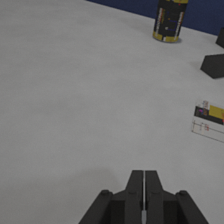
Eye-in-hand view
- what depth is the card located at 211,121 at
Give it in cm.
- 25.1 centimetres
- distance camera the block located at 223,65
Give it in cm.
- 33.1 centimetres
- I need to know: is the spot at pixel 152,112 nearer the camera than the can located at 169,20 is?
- Yes
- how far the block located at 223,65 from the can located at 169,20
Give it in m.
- 0.193 metres
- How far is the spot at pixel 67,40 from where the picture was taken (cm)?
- 44.1 centimetres
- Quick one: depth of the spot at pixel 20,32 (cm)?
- 45.7 centimetres
